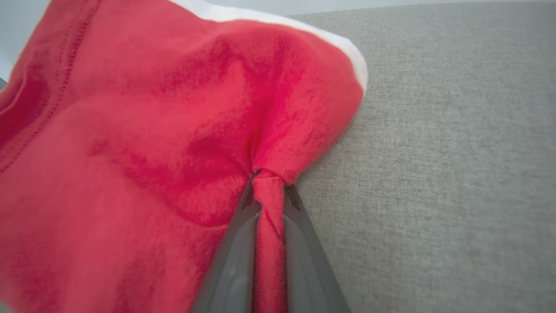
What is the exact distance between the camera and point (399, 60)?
11.5 cm

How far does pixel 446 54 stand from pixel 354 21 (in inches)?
2.71

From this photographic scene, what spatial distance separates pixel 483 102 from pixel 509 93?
1.4cm

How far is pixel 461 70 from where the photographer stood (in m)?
0.10

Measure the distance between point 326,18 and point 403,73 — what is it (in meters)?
0.09

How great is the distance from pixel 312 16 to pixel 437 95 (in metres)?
0.12

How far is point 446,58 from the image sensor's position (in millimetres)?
108

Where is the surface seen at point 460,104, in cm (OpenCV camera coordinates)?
(7.9, -3.0, 9.1)

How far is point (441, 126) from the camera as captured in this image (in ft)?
0.29

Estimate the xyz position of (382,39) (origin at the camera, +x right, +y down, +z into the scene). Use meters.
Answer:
(0.064, -0.082, 0.129)

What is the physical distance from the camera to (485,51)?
0.10 meters

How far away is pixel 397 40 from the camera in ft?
0.41

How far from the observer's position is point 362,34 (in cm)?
13.8

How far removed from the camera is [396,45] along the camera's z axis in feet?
0.40

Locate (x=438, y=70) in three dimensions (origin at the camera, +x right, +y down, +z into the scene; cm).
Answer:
(8.1, -5.2, 10.5)

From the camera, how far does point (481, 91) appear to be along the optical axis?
0.302 feet
